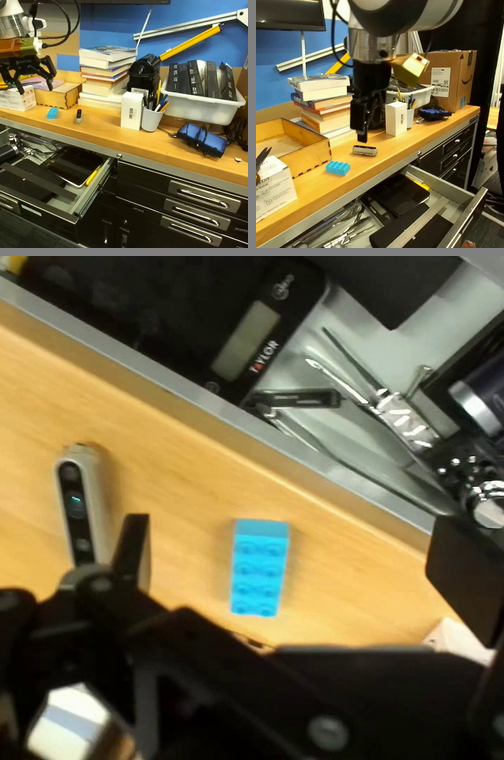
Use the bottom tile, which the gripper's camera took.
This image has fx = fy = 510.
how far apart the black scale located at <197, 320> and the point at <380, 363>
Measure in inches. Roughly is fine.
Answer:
6 inches
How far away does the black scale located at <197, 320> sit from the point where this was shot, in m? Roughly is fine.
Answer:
0.40 meters
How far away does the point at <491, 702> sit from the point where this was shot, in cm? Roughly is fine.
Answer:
8 centimeters
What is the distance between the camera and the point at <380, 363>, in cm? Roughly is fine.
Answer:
43 centimeters
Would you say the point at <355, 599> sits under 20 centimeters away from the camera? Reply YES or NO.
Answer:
NO
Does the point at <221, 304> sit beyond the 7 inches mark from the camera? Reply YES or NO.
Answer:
YES
